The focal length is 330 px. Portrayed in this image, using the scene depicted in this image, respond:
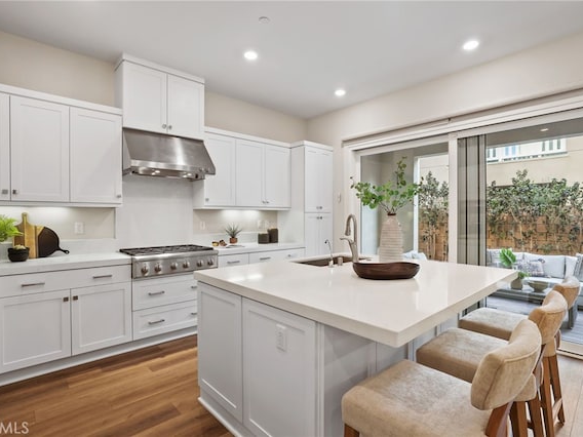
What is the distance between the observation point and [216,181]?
4.05 meters

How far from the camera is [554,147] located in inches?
125

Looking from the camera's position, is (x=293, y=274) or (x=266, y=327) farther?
(x=293, y=274)

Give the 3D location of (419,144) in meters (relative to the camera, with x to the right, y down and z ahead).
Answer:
(1.62, -0.94, 4.22)

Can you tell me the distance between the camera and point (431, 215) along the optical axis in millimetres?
4117

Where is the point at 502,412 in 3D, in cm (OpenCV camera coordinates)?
(66, 60, 103)

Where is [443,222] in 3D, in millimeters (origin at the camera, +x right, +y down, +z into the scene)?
(1840, 43, 4007)

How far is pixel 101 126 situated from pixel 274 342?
9.11 feet

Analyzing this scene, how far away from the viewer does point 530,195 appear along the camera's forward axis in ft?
11.0

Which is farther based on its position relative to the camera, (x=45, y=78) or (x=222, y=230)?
(x=222, y=230)

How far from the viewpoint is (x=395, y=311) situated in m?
1.32

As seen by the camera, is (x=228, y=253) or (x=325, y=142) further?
(x=325, y=142)

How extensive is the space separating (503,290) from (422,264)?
5.27 ft

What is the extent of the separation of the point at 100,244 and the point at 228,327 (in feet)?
7.29

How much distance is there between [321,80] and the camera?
3.98m

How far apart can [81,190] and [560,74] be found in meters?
4.51

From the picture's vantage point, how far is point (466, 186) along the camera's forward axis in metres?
3.78

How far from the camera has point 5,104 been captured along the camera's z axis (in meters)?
2.68

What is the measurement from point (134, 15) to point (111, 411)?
9.64ft

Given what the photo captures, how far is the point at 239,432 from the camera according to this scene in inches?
73.7

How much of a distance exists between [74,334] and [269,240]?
8.53ft

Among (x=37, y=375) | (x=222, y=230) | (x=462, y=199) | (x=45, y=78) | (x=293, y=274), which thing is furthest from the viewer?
(x=222, y=230)

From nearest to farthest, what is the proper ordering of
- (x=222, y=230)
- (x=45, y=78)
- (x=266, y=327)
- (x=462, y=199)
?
(x=266, y=327) → (x=45, y=78) → (x=462, y=199) → (x=222, y=230)
